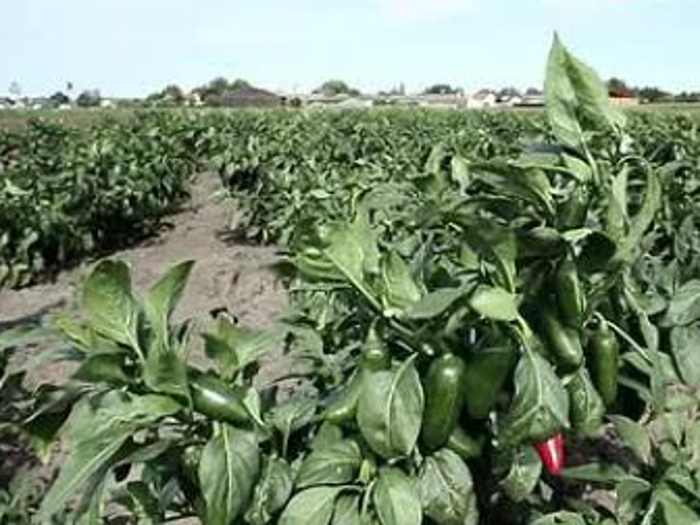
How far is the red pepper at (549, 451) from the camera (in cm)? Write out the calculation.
Edge pixels: (557, 433), (557, 475)
True span ≈ 7.0 cm
Apparent span = 475 − 433 = 42 px
Focal length ≈ 780 px
Depth = focal length × true span / apparent span = 780 × 7.0 / 42 = 130.0 cm
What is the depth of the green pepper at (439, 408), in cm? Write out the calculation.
Edge pixels: (445, 353), (437, 448)
True span ≈ 13.5 cm
Apparent span = √((445 − 437)² + (448 − 353)²) = 95 px
Depth = focal length × true span / apparent span = 780 × 13.5 / 95 = 110.8 cm
